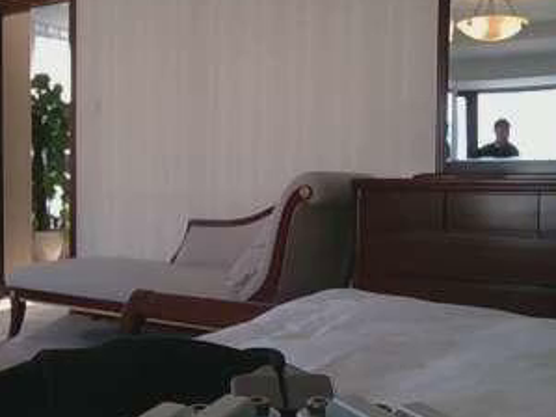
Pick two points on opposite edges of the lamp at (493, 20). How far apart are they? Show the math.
Physical size ≈ 19.8 cm
Edges: (477, 4), (509, 36)
Apparent size = √((509 − 477)² + (36 − 4)²) = 45 px
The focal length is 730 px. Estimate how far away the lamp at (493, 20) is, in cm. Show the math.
Depth = focal length × physical size / apparent size = 730 × 19.8 / 45 = 321.2 cm
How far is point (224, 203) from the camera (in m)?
4.00
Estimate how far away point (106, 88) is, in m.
4.43
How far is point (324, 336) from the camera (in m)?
1.12
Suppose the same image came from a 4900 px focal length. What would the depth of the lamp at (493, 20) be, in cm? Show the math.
Depth = focal length × physical size / apparent size = 4900 × 19.8 / 45 = 2156.0 cm
